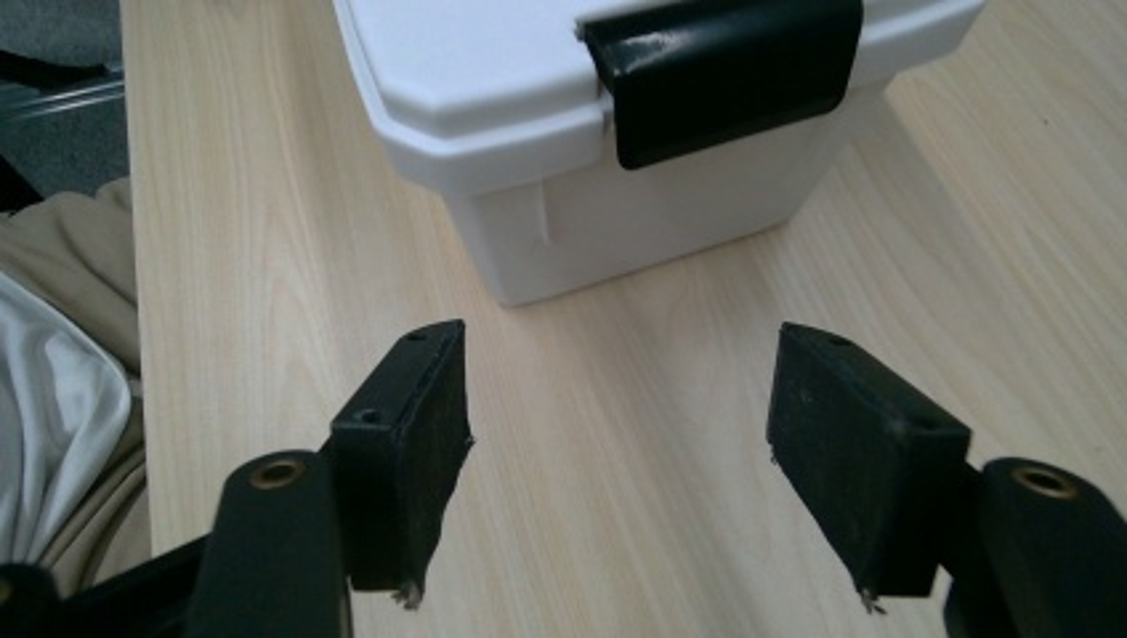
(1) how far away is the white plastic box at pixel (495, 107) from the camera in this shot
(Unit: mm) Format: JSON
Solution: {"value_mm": 137}
